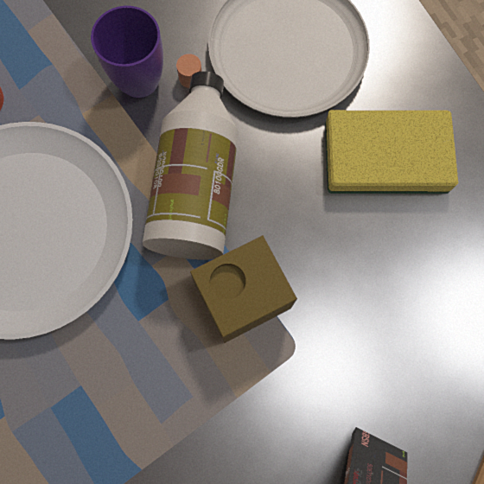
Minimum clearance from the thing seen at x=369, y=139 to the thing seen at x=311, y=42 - 0.6 cm
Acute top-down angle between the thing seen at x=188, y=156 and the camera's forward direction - 5 deg
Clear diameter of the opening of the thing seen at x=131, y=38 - 5.5 cm
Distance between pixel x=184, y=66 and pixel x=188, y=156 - 11.8 cm
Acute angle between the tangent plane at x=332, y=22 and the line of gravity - 90 deg
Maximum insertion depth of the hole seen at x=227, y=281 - 0.7 cm
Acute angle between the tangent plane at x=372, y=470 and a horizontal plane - 51 deg
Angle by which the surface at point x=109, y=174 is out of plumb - 56 deg
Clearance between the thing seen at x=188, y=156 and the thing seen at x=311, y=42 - 1.2 cm
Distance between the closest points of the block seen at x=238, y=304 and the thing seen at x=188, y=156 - 0.5 cm
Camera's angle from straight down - 15 deg
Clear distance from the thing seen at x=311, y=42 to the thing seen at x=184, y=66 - 1.0 cm
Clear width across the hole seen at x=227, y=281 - 2.8 cm
